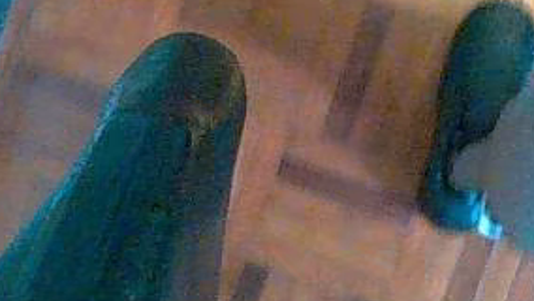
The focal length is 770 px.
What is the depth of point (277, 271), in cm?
65.8
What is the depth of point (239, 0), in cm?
64.2
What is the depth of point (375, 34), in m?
0.635
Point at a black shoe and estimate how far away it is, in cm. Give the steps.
Pixel: (491, 57)
Opposite edges: (454, 230), (503, 0)
Size in pixels = √((503 - 454)² + (230 - 0)²) = 235 px
Actual size ≈ 19.0 cm
Depth = focal length · actual size / size in pixels = 770 · 19.0 / 235 = 62.3 cm
